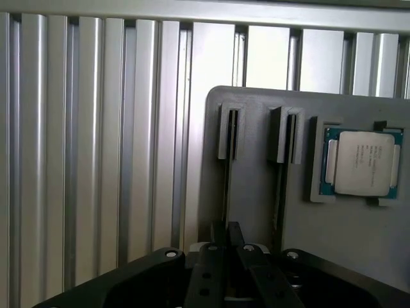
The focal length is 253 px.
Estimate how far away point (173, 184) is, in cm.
18.4
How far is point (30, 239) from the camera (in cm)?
18.3
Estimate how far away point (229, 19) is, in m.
0.179
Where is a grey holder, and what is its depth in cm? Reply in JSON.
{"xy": [346, 237], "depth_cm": 17.9}
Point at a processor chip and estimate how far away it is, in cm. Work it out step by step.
Pixel: (362, 164)
Edges: (324, 160), (398, 165)
Size in pixels = √((398 − 324)² + (165 − 160)²) = 74 px
Actual size ≈ 5.0 cm
Depth = focal length × actual size / size in pixels = 253 × 5.0 / 74 = 17.1 cm
